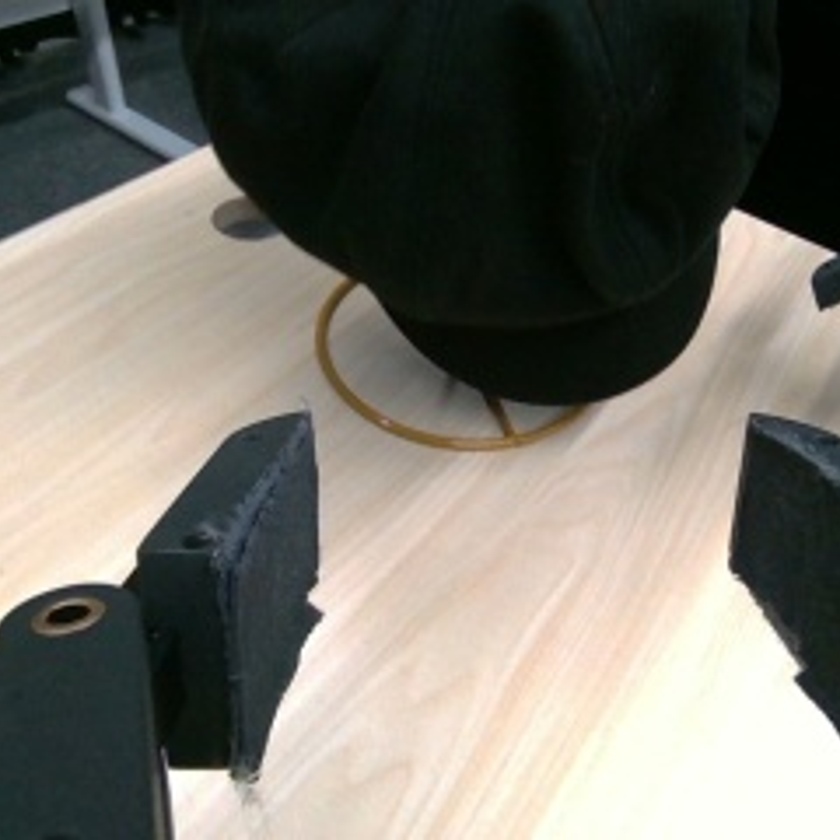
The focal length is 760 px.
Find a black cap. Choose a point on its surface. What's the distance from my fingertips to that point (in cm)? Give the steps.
Where the fingertips would meet: pixel (527, 470), depth ≈ 11.4 cm
Black cap: pixel (495, 148), depth ≈ 23.1 cm
Forward = object depth - fingertip depth = 23.1 - 11.4 = 11.7 cm
Right of the fingertips ≈ 0.0 cm
Down from the fingertips ≈ -9.0 cm
Total distance = sqrt(forward^2 + right^2 + down^2) = sqrt(11.7^2 + 0.0^2 + (-9.0)^2) = 14.8 cm
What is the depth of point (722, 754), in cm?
29.3
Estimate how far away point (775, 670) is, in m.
0.318
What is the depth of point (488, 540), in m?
0.346
